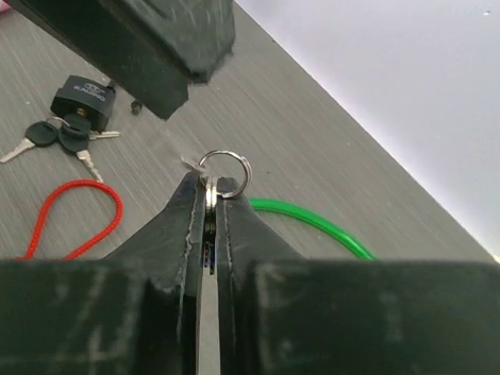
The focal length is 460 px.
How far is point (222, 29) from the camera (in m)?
0.093
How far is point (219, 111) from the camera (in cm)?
58.9
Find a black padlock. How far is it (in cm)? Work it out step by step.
Position in the image: (81, 100)
Edge pixels: (57, 93), (112, 111)
Size in pixels = √((112 − 57)² + (111 − 93)²) = 58 px
Physical size ≈ 5.5 cm
Distance from the camera = focal length × physical size / size in pixels = 460 × 5.5 / 58 = 43.6 cm
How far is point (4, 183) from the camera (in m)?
0.376
